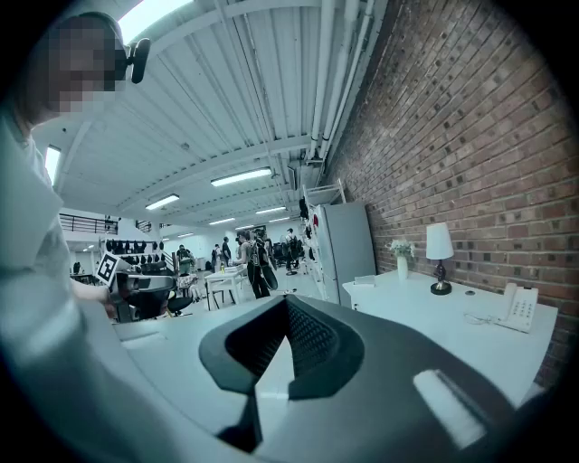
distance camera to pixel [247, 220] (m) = 4.23
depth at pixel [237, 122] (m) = 1.61
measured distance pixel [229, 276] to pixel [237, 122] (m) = 2.42
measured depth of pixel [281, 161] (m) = 2.86
